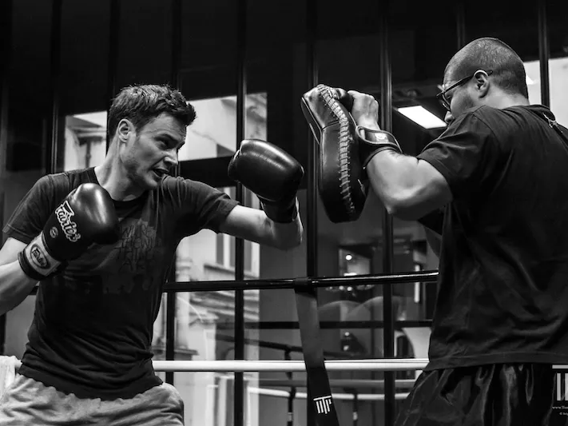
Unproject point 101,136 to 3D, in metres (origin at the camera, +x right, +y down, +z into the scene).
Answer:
(-1.07, -0.45, 4.90)

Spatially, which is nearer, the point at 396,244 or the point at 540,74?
the point at 540,74

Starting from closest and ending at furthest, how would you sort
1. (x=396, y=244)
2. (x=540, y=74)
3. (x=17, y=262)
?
(x=17, y=262) < (x=540, y=74) < (x=396, y=244)

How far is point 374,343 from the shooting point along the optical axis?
4187mm

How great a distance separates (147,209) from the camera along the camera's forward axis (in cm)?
225

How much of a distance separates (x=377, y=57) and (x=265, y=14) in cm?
67

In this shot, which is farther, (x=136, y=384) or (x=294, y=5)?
(x=294, y=5)

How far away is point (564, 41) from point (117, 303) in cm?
267

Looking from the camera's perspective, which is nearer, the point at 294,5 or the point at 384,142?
the point at 384,142

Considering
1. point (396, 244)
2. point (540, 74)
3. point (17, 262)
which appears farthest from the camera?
point (396, 244)

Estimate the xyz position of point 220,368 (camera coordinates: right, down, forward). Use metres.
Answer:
(-0.23, 0.56, 2.99)

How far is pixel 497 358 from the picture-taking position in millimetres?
1587

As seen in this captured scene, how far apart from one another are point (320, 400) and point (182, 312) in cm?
284

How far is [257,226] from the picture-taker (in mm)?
2216

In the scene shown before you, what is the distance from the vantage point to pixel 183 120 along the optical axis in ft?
7.59

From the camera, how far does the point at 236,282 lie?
3.03 m

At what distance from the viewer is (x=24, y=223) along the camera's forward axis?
2.15 meters

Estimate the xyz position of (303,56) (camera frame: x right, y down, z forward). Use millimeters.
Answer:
(106, -827, 4390)

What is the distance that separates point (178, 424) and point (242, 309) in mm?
1820

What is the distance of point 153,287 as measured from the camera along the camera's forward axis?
2208 mm

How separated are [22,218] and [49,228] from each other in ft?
0.71

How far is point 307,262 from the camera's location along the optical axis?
3.80m

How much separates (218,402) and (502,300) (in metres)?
3.34
